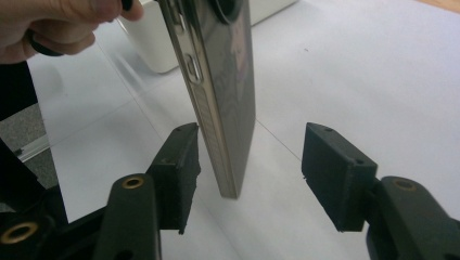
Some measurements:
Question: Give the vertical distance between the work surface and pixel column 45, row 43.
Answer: about 0.118 meters

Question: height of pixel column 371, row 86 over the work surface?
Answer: about 0.000 meters

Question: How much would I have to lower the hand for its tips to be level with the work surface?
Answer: about 0.104 meters

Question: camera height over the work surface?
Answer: about 0.200 meters

